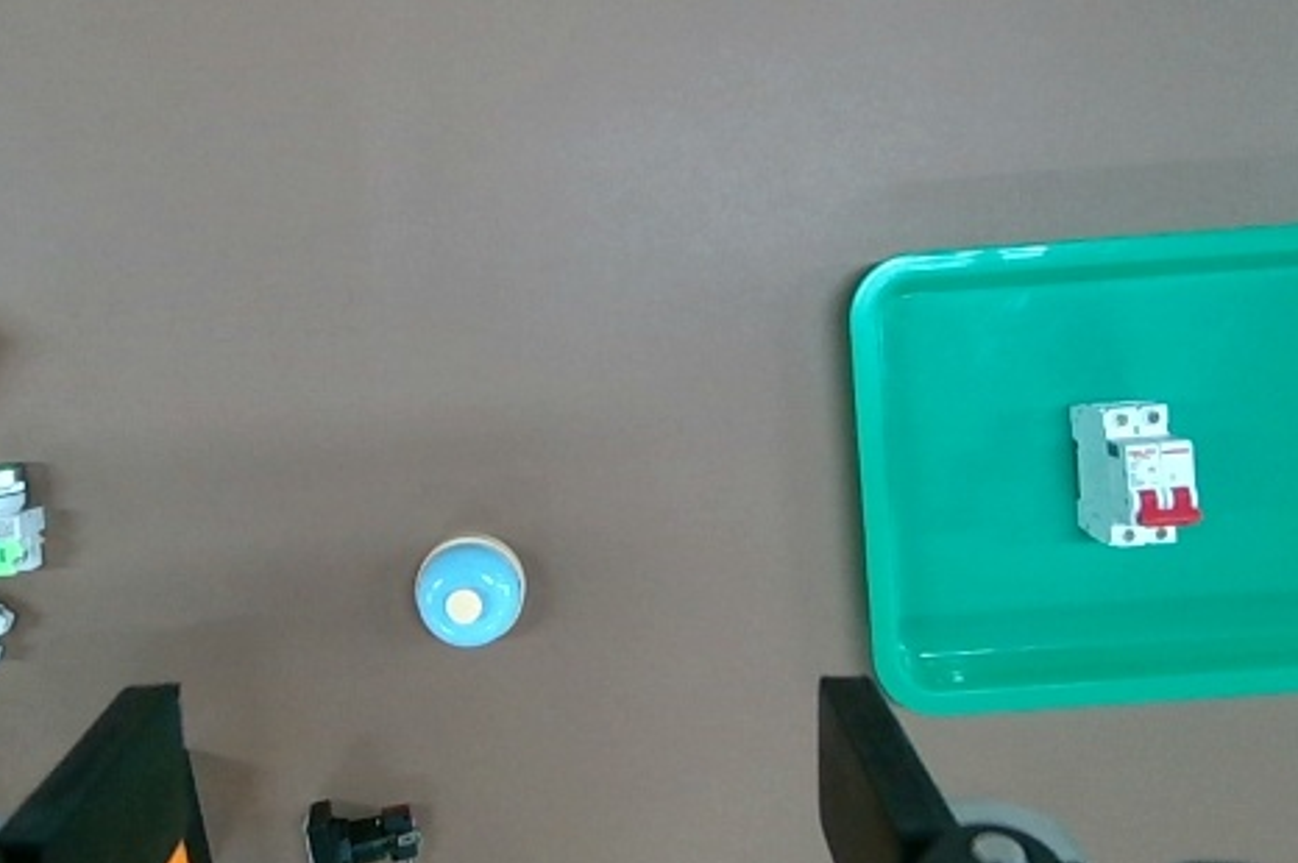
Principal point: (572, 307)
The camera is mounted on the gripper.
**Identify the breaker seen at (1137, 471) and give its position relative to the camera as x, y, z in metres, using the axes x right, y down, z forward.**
[0.299, 0.087, 0.565]

